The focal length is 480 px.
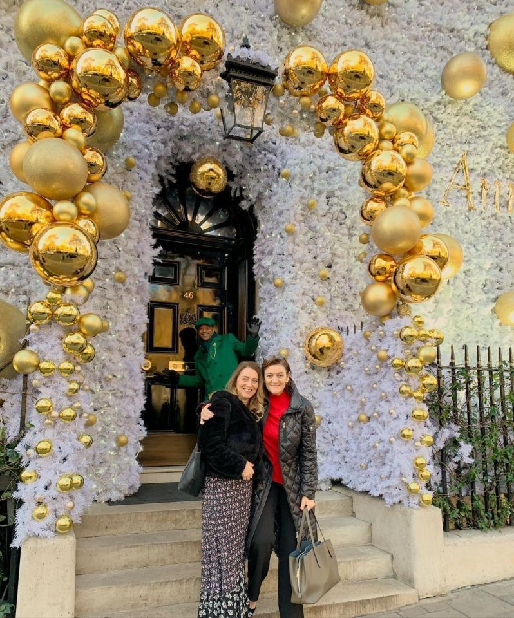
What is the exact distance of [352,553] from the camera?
173 inches

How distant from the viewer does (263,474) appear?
10.8ft

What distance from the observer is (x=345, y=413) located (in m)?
5.36

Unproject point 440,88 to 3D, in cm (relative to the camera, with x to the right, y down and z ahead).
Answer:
(267, -321, 705)

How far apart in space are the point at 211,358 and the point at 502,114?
5882 mm

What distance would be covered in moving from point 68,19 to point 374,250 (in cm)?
337

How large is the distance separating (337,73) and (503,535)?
465 cm

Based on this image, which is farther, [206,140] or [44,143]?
[206,140]

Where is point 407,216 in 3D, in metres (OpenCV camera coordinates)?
(1.34, -0.82, 4.31)

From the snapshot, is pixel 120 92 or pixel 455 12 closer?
pixel 120 92

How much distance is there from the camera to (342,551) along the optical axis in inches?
175

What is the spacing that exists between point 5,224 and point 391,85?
18.3 ft

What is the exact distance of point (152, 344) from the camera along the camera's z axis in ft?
19.8

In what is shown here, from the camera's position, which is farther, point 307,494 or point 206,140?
point 206,140

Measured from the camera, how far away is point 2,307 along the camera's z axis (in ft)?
13.1

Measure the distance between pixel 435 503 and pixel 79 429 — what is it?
134 inches

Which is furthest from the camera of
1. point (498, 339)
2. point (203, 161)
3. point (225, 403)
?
point (498, 339)

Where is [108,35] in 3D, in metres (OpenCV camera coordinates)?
(-1.07, -1.98, 3.50)

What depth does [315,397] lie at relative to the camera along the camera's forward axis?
5691mm

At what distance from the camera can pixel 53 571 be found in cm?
328

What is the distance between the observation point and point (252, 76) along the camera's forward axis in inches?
161

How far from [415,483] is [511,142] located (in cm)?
563

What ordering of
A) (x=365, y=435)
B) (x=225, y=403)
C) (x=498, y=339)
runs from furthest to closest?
(x=498, y=339), (x=365, y=435), (x=225, y=403)
